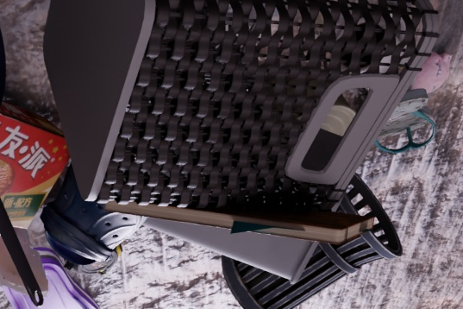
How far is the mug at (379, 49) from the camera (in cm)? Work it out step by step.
Opposite edges: (337, 40), (419, 40)
Physical size ≈ 10.0 cm
Size in pixels = 419 − 337 = 82 px
Focal length ≈ 790 px
Depth = focal length × physical size ÷ size in pixels = 790 × 10.0 ÷ 82 = 96.3 cm
